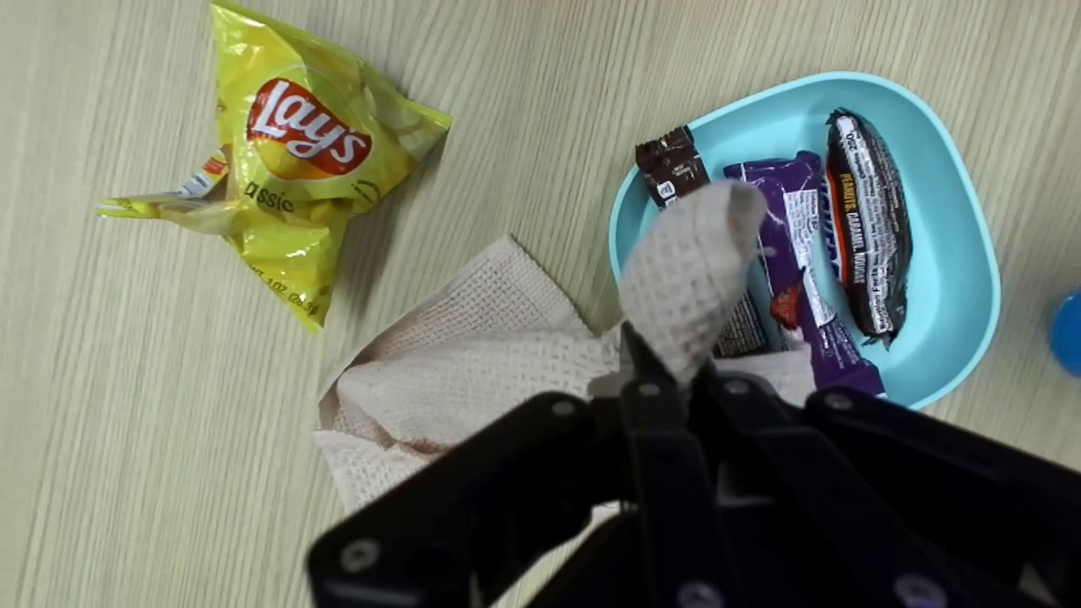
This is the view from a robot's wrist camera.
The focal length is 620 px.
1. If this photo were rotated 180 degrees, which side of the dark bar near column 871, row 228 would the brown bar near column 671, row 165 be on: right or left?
right
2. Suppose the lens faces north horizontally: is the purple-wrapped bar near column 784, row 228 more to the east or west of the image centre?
east
